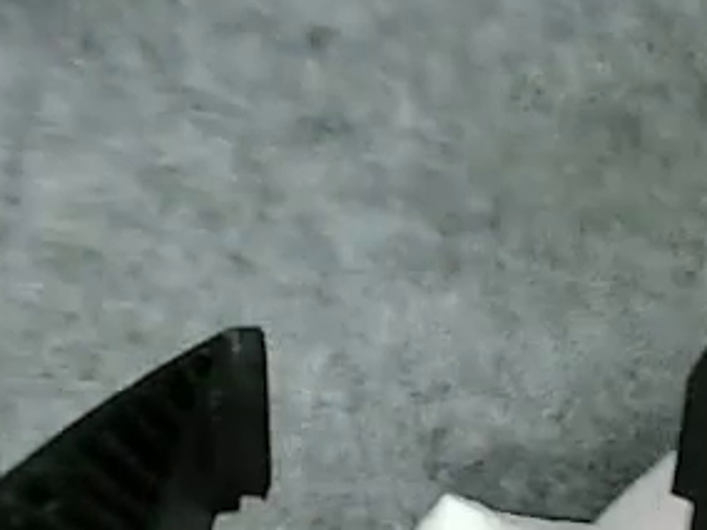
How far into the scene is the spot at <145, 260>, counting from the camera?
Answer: 6.9in
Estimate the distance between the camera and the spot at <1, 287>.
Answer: 6.9in
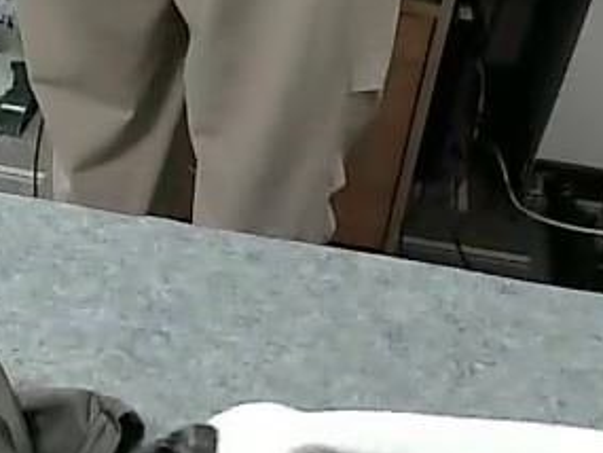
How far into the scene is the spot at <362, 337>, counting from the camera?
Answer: 22.2in
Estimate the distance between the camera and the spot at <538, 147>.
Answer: 65.8in
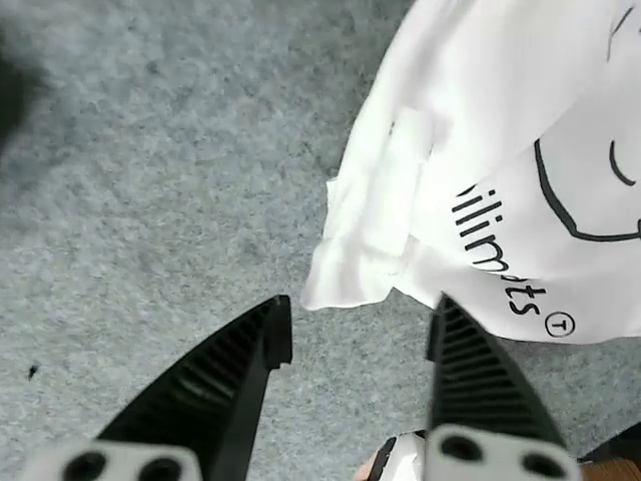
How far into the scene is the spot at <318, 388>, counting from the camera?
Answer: 9.4in
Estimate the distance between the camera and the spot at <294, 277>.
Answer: 8.0in
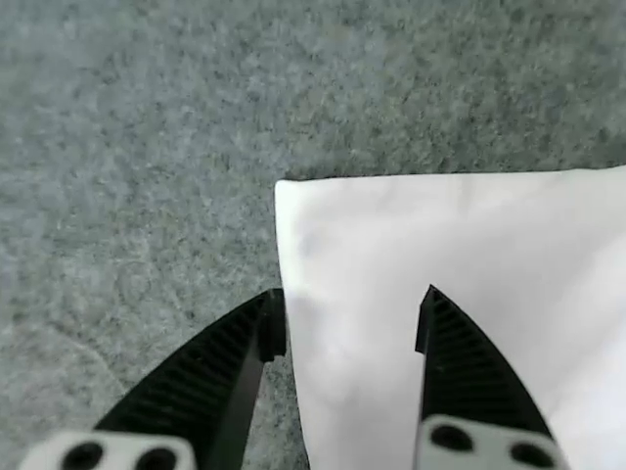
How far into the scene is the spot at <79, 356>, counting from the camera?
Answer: 6.0in
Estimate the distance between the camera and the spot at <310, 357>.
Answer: 6.1in
